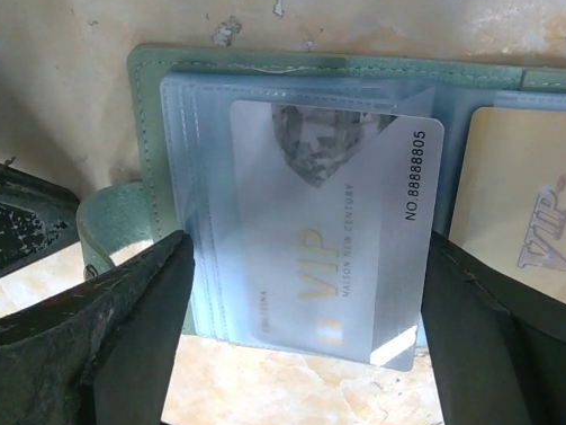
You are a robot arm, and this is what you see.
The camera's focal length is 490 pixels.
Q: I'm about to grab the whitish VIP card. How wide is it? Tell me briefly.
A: The width across the whitish VIP card works out to 53 mm.
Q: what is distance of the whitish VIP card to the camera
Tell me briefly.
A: The whitish VIP card has a depth from the camera of 127 mm.
